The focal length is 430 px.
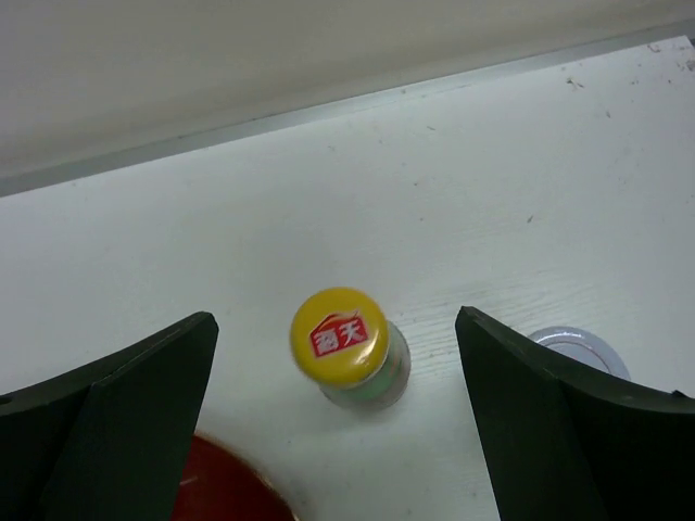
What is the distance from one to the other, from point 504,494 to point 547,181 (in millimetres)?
302

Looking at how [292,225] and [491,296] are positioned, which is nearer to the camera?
[491,296]

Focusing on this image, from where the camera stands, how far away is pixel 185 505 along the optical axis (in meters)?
0.300

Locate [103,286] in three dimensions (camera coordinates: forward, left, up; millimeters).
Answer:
(365, 212, -19)

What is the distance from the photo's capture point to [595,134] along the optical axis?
358 mm

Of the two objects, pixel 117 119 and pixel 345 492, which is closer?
pixel 345 492

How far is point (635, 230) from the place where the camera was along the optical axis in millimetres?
328

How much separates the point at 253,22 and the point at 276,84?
6.6cm

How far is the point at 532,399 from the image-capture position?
87 millimetres

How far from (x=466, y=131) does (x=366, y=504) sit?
1.005 ft

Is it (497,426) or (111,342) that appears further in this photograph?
(111,342)

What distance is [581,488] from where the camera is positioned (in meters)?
0.070

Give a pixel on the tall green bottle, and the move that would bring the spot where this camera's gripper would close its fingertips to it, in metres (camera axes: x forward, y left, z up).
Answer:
[339,337], offset (-0.011, -0.002, -0.004)

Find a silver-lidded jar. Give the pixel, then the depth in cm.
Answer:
[576, 345], 21.8 cm

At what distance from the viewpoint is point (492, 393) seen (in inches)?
4.42

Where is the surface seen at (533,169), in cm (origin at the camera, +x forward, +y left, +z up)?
(35.4, -15.4, 7.9)

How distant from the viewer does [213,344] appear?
0.477 ft

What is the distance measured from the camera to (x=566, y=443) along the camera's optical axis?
7.4 cm

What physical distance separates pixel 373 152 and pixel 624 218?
0.210 m
